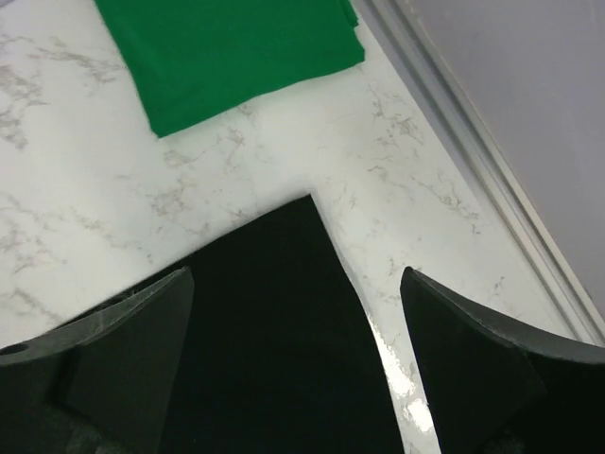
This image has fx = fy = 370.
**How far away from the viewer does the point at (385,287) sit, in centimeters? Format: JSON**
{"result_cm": 37.0}

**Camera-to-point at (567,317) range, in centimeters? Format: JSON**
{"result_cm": 37.2}

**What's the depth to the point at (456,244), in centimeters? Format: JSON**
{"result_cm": 37.3}

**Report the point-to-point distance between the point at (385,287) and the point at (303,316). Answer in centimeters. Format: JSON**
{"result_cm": 8.6}

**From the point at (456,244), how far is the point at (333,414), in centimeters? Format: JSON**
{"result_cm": 20.8}

